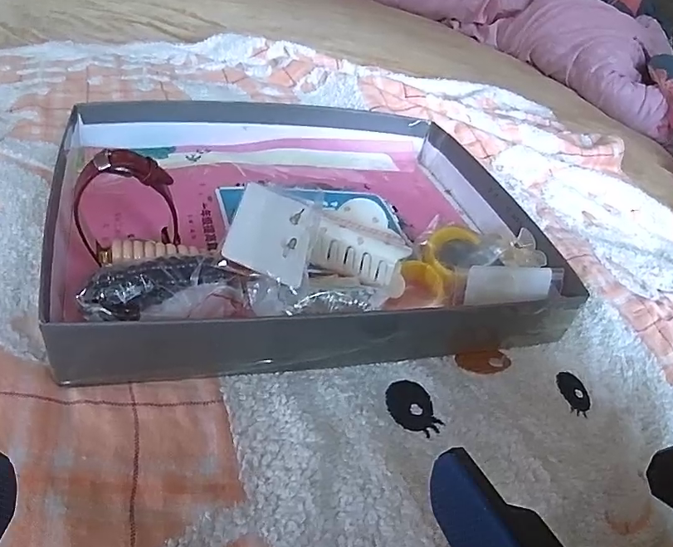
(1) How far is it from pixel (x=305, y=439) over to pixel (x=133, y=77) (cm)? Reply in plain English.
Solution: The 3D distance between pixel (x=305, y=439) and pixel (x=133, y=77) comes to 42.9 centimeters.
(2) How far is it from pixel (x=434, y=135) over to pixel (x=225, y=190) (cm)? Reply in plain English.
Solution: The 3D distance between pixel (x=434, y=135) and pixel (x=225, y=190) comes to 20.8 centimeters.
(3) How far is it from pixel (x=404, y=437) over to pixel (x=76, y=354) (cm)? Reply in plain English.
Solution: The 3D distance between pixel (x=404, y=437) and pixel (x=76, y=354) comes to 14.7 centimeters.
(4) How far is pixel (x=133, y=77) from where the picture was taken (cm)? Reply in plain English.
Solution: Pixel (x=133, y=77) lies at roughly 47.4 centimeters from the camera.
(5) What's the distance to pixel (x=272, y=476) from the camera position (cm)? Reply in plain English.
Solution: The camera depth at pixel (x=272, y=476) is 19.0 centimeters.
